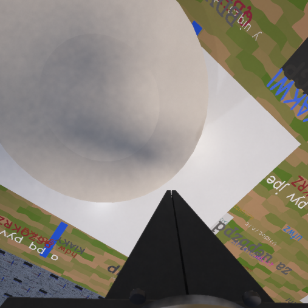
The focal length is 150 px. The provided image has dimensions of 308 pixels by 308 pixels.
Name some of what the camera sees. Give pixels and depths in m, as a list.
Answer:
- plate [95, 87]: 0.180 m

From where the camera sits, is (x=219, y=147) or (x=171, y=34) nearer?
(x=171, y=34)

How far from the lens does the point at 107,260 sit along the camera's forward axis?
0.856 feet

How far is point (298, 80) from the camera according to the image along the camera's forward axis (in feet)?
0.576

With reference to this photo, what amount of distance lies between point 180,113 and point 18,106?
19.5 cm

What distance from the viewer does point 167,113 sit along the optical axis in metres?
0.183

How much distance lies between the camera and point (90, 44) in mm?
168

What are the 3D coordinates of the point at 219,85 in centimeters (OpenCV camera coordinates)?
(8.0, -8.3, 17.9)

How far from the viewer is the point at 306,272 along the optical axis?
25.8cm

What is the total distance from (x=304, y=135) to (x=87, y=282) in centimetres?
43.3

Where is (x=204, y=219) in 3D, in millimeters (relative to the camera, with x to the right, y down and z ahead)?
(82, 105, 232)

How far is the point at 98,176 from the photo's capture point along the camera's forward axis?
20.5 cm

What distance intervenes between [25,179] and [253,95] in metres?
0.335

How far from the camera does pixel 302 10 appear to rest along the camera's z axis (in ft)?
0.518

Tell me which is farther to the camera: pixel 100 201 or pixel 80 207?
pixel 80 207

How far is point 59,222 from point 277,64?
1.233 feet

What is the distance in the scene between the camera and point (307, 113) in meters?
0.186

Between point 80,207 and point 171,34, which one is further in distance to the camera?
point 80,207
